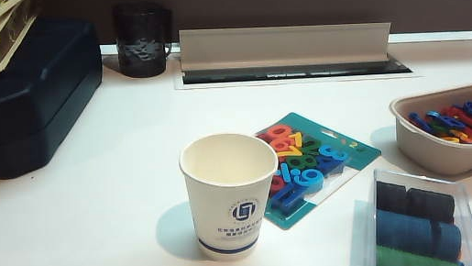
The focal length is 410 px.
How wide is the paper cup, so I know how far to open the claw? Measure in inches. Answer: approximately 2.5 in
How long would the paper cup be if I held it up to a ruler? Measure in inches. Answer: approximately 3.8 in
